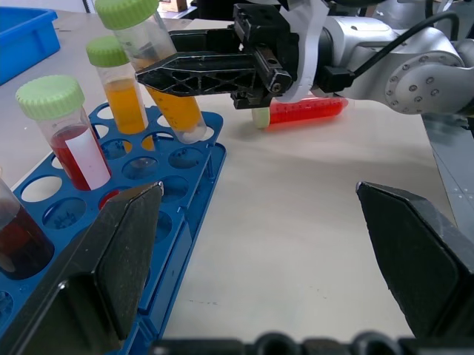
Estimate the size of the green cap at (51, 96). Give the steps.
Physical size ~ 3.3 cm
Opposite edges: (20, 106), (80, 88)
Apparent size = sqrt((80 - 20)**2 + (106 - 88)**2) = 63 px
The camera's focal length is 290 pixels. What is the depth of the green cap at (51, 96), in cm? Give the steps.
Depth = focal length * physical size / apparent size = 290 * 3.3 / 63 = 15.2 cm
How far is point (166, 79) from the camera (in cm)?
18.7
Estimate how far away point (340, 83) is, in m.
0.209
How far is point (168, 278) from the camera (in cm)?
18.0
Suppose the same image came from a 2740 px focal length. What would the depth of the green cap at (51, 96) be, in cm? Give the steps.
Depth = focal length * physical size / apparent size = 2740 * 3.3 / 63 = 143.5 cm
